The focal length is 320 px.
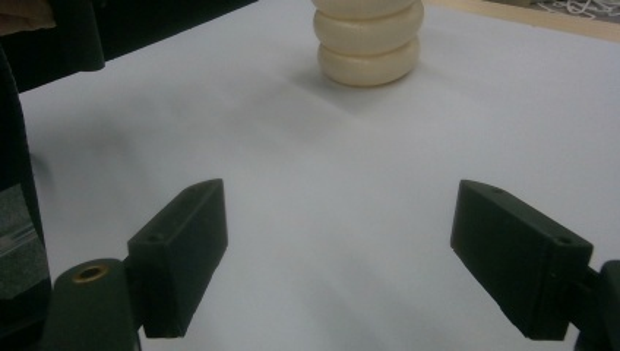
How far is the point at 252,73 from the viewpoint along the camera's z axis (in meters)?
0.369

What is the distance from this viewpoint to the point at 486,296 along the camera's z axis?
162mm

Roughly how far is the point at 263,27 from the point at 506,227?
46.1cm

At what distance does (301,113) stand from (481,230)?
9.04 inches

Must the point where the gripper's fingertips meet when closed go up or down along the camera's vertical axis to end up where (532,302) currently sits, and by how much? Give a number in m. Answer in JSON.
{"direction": "down", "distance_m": 0.022}

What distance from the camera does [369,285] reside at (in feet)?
0.576

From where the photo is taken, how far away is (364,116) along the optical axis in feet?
0.927

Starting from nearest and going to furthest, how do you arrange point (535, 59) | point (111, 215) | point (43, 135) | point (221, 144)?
1. point (111, 215)
2. point (221, 144)
3. point (535, 59)
4. point (43, 135)

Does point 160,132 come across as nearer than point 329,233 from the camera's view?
No

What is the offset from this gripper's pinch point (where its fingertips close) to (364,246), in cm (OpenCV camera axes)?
(2.5, 3.7, 8.1)

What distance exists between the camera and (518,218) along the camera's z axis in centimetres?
7.6

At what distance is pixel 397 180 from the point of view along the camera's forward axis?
22.5 centimetres

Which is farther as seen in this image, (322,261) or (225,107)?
(225,107)

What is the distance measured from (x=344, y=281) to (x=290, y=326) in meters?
0.038

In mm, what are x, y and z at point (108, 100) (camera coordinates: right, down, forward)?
(-238, -89, 375)

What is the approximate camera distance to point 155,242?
0.066 metres

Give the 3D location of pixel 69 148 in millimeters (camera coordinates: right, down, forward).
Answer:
(-241, -27, 317)

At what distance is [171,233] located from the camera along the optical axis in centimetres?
6.9

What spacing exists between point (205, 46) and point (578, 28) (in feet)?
1.534

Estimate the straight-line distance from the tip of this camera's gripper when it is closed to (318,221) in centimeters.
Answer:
10.1

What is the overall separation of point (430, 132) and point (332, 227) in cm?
11.7

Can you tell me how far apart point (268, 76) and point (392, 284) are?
267 mm

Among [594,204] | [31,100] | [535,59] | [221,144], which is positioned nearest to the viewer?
[594,204]

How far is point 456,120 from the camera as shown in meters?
0.260

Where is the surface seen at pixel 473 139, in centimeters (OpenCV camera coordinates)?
(12.5, -2.7, 24.2)

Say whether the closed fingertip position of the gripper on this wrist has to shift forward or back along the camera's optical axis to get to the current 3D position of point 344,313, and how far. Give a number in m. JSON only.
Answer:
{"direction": "forward", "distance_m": 0.055}

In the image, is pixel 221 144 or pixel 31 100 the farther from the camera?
pixel 31 100
